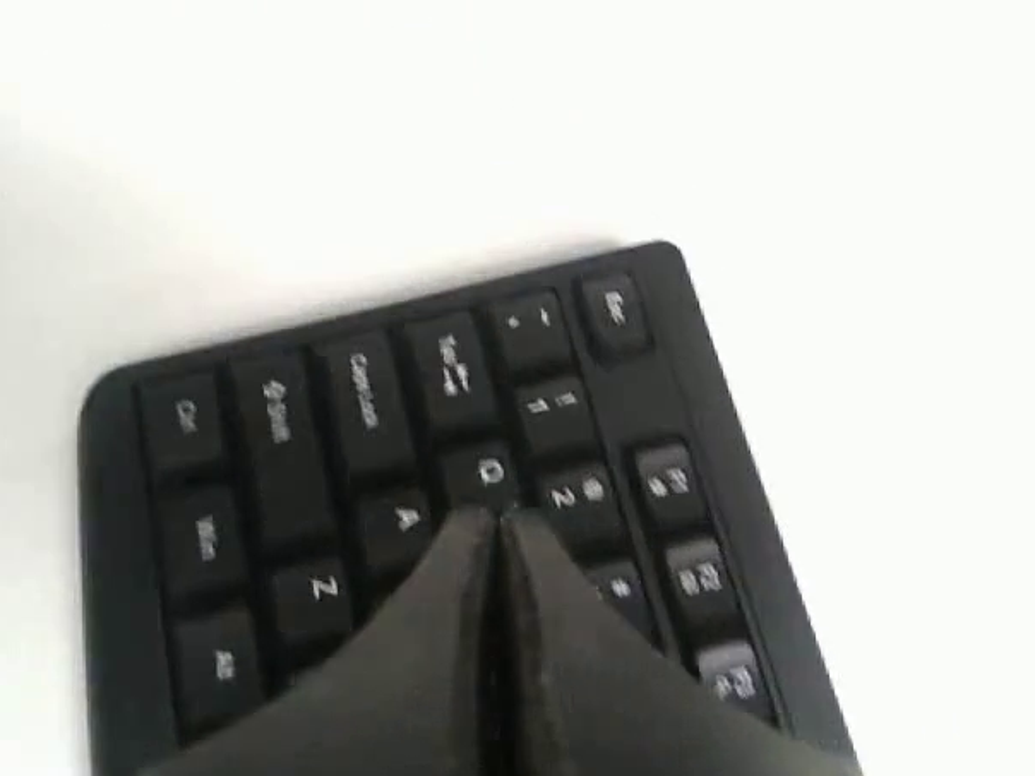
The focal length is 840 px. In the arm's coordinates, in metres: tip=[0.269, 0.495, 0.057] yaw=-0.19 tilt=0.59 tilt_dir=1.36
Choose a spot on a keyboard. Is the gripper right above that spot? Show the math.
Keyboard: at (271, 478)
Spot straight below the gripper: (482, 602)
Error right in the image ≈ -0.043 m
Error up in the image ≈ 0.024 m
Image right, in the arm's axes = (cos(yaw), sin(yaw)) = (cos(-0.19), sin(-0.19)) = (0.982, -0.189)
Image up, in the arm's axes = (-sin(yaw), cos(yaw)) = (0.189, 0.982)
Move = error right * image right + error up * image up = -0.043 * (0.982, -0.189) + 0.024 * (0.189, 0.982) = (-0.038, 0.032) m
New position = tip + move = (0.269, 0.495) + (-0.038, 0.032) = (0.231, 0.527) m
Length of the move = sqrt((-0.038)^2 + 0.032^2) = 0.050 m
Lined up (within 0.02 m)? 0.050 >= 0.02, so no
